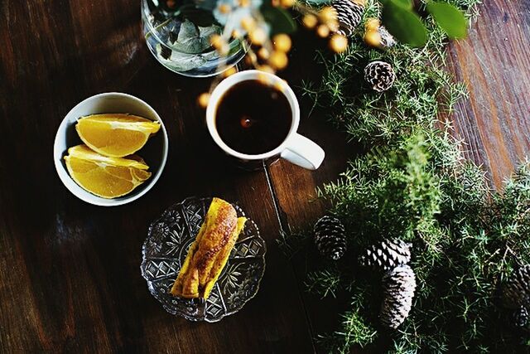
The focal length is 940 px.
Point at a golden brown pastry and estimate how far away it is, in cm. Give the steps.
Location: (209, 251)
Opposite edges: (186, 297), (231, 205)
Size in pixels = sqrt((231 - 186)^2 + (297 - 205)^2) = 102 px
Physical size: about 10.2 cm
Depth = focal length * physical size / size in pixels = 940 * 10.2 / 102 = 94.0 cm
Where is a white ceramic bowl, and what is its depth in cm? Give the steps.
Location: (146, 152)
Opposite edges: (54, 144), (167, 143)
Size in pixels = sqrt((167 - 54)^2 + (144 - 143)^2) = 113 px
Physical size: about 11.5 cm
Depth = focal length * physical size / size in pixels = 940 * 11.5 / 113 = 95.7 cm
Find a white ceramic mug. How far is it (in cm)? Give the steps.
Location: (293, 138)
Opposite edges: (215, 87), (320, 163)
Size in pixels = sqrt((320 - 215)^2 + (163 - 87)^2) = 130 px
Physical size: about 12.6 cm
Depth = focal length * physical size / size in pixels = 940 * 12.6 / 130 = 91.1 cm
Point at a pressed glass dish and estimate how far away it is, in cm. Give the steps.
Location: (175, 252)
Opposite edges: (147, 235), (257, 292)
Size in pixels = sqrt((257 - 147)^2 + (292 - 235)^2) = 124 px
Physical size: about 12.7 cm
Depth = focal length * physical size / size in pixels = 940 * 12.7 / 124 = 96.3 cm
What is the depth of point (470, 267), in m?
0.923
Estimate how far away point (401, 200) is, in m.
0.841
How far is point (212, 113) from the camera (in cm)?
92.6
